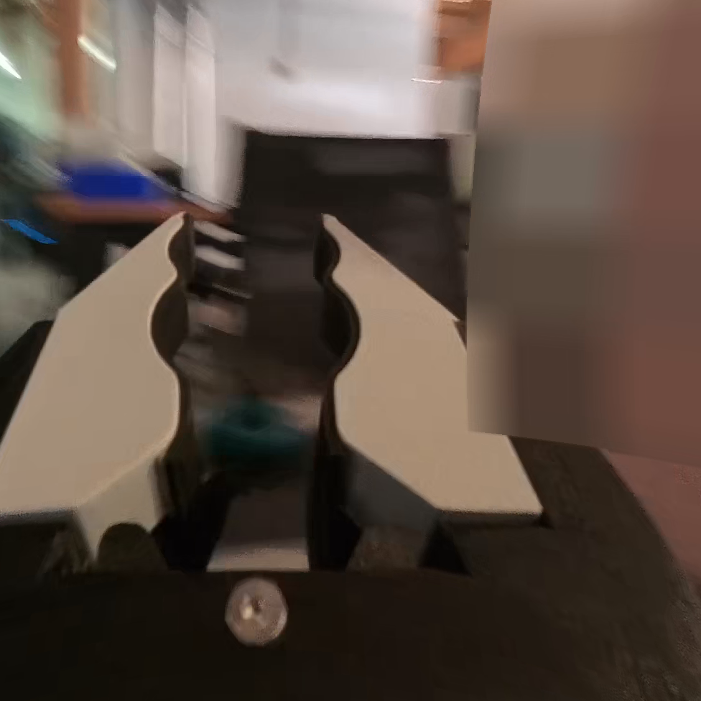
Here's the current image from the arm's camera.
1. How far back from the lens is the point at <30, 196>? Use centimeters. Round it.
369 cm
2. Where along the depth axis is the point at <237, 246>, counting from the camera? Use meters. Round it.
1.45 m
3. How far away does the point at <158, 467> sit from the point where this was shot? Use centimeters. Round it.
7 cm
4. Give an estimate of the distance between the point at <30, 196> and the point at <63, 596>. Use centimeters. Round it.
472 cm
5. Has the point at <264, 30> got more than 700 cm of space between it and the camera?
No
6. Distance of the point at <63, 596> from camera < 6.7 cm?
Yes
